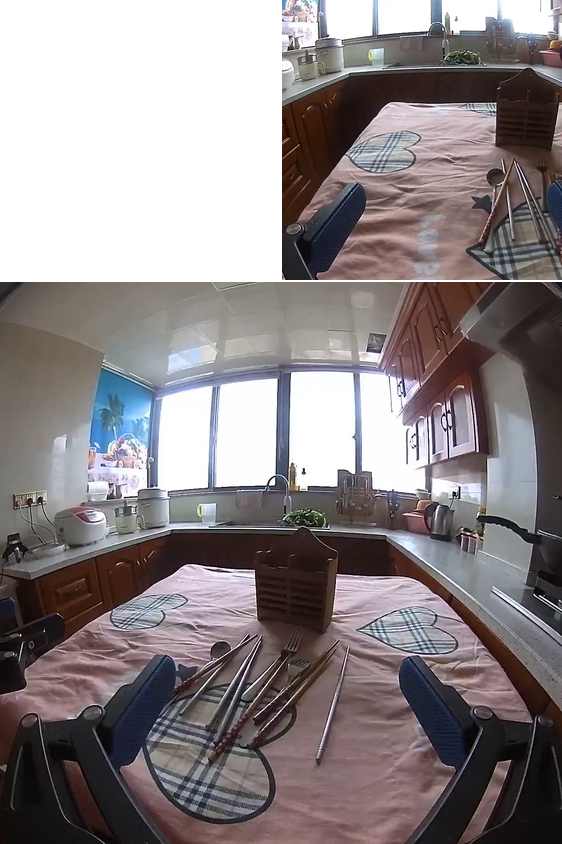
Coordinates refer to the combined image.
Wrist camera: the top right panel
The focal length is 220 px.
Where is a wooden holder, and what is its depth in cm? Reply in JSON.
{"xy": [526, 117], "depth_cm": 48.4}
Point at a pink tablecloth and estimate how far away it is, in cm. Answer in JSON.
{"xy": [430, 135], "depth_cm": 57.3}
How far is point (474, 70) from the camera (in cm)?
155.4
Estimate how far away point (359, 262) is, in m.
0.213
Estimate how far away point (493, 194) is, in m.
0.349
